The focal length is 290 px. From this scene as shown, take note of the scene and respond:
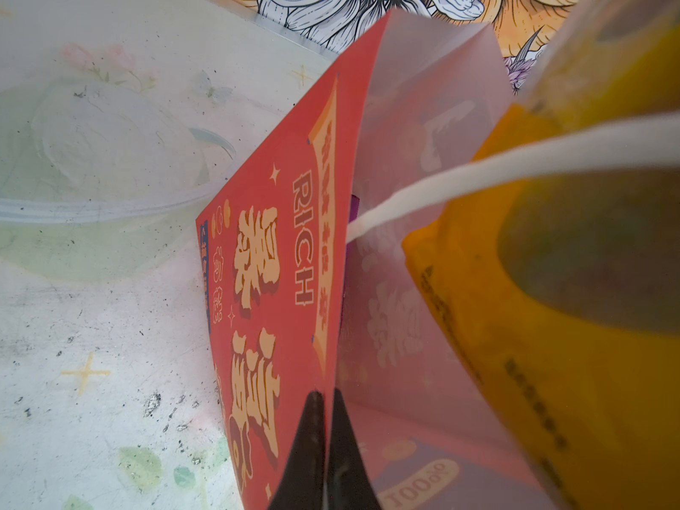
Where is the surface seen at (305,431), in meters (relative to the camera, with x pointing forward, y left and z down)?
(0.076, 0.009, 0.043)

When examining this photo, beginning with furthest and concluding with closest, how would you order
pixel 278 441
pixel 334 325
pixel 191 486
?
pixel 191 486, pixel 278 441, pixel 334 325

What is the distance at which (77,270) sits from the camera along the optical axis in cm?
24.3

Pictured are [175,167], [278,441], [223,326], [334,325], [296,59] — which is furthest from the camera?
[296,59]

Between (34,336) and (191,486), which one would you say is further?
(191,486)

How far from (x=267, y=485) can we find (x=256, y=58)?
1.465 feet

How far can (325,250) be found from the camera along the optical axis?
0.094 meters

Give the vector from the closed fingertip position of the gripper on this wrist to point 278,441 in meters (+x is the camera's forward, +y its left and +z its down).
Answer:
(0.031, 0.021, 0.028)

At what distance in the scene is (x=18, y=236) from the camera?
225 millimetres

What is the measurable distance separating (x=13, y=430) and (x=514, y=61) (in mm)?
814

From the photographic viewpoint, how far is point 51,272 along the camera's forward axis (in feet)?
0.765

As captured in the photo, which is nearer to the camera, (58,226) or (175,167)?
(58,226)

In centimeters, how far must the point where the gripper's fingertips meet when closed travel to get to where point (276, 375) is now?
3.9

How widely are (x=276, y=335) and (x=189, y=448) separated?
0.736 feet

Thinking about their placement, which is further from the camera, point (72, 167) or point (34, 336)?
point (72, 167)

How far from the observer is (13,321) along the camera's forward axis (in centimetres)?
21.6

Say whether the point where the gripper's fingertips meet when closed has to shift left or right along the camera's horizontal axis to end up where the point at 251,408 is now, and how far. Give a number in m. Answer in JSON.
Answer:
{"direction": "left", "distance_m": 0.043}

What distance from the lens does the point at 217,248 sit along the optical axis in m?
0.218

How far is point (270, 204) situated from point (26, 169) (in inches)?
10.48

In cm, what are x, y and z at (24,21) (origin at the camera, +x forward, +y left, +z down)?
(25.1, 30.5, -21.1)

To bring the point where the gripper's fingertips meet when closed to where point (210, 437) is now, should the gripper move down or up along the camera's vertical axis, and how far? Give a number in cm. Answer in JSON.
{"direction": "down", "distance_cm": 11.7}

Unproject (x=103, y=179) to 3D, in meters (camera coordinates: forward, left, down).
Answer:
(0.265, 0.231, -0.069)

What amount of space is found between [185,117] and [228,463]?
35.0 cm

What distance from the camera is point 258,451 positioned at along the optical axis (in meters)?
0.150

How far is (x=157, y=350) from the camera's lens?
10.47 inches

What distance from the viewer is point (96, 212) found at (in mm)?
257

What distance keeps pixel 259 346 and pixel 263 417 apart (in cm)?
3.2
